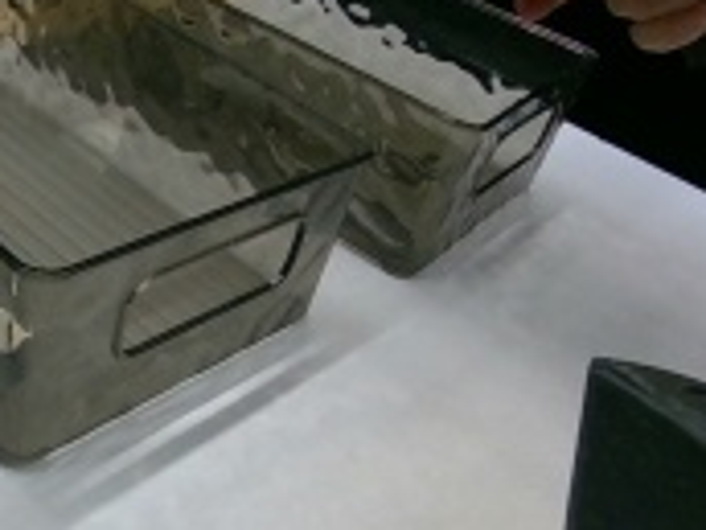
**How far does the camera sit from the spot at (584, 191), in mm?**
540 millimeters

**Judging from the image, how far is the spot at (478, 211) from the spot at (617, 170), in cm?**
17.4 centimeters

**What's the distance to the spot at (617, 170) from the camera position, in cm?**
57.8 centimeters

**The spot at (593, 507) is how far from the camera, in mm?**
95 millimeters

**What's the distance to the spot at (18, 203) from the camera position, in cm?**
36.2 centimeters

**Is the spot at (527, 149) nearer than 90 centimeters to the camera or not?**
Yes

